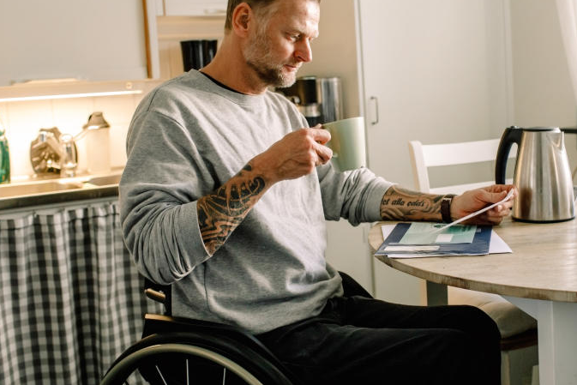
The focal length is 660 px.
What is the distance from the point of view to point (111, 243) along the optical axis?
2.32 metres

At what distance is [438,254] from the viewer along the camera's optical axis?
1252 mm

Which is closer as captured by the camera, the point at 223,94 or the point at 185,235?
the point at 185,235

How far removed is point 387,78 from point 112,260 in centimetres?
137

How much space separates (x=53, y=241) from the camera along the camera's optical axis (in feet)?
7.41

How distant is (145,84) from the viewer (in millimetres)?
3002

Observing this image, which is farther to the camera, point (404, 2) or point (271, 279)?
point (404, 2)

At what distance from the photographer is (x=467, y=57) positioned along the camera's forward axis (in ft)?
9.93

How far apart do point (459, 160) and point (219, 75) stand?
3.10ft

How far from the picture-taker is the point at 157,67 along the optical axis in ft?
9.08

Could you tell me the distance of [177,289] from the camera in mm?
1284

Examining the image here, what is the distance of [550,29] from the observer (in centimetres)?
284

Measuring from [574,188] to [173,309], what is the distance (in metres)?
1.30

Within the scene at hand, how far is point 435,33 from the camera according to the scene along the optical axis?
9.65ft

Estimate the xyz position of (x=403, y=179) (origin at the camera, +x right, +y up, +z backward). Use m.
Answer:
(0.51, 0.06, -2.90)

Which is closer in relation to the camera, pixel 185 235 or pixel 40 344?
pixel 185 235

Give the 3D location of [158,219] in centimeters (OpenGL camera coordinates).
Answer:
(-23, -5, -118)

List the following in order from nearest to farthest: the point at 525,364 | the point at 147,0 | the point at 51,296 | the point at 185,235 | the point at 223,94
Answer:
the point at 185,235
the point at 223,94
the point at 525,364
the point at 51,296
the point at 147,0

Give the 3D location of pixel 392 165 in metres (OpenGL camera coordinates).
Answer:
(0.46, 0.12, -2.89)

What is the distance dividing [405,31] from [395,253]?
182 cm

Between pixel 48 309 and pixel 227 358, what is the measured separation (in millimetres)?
1399

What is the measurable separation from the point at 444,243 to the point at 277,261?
1.11ft

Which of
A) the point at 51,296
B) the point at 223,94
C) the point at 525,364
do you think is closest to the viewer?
the point at 223,94
